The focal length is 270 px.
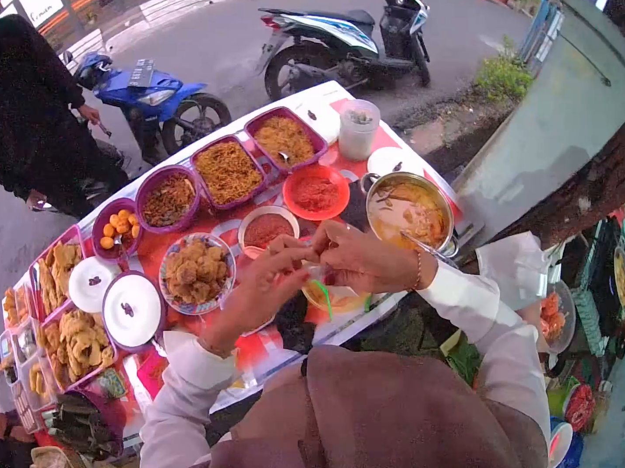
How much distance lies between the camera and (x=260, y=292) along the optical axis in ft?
1.015

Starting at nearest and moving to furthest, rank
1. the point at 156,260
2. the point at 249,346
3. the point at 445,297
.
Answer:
the point at 445,297 → the point at 249,346 → the point at 156,260

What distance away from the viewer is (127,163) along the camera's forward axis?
52.03 inches

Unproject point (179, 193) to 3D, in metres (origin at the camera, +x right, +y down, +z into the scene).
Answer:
(-0.403, -0.128, 0.742)

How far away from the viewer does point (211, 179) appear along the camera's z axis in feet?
2.644

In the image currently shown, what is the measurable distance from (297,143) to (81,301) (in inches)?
35.15

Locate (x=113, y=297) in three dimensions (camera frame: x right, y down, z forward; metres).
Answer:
(-0.571, 0.179, 0.604)

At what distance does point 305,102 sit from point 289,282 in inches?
32.20

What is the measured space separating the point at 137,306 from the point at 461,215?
3.340 ft

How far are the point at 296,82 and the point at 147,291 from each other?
1530mm

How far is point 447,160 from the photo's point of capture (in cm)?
230.3

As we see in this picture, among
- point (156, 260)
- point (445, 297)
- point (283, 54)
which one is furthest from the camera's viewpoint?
point (283, 54)

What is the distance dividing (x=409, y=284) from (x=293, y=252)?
0.482 ft

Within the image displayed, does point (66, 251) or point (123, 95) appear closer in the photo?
point (66, 251)

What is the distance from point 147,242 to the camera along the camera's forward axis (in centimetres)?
77.9

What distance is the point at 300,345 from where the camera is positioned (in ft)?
2.186

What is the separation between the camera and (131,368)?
0.596 m

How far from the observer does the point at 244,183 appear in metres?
0.798

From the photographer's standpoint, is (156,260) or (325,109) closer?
(156,260)

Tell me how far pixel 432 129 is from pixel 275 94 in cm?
133.4

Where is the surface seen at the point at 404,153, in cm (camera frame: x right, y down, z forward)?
(35.5, -30.9, 96.2)

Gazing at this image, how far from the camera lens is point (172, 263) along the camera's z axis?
61.7cm
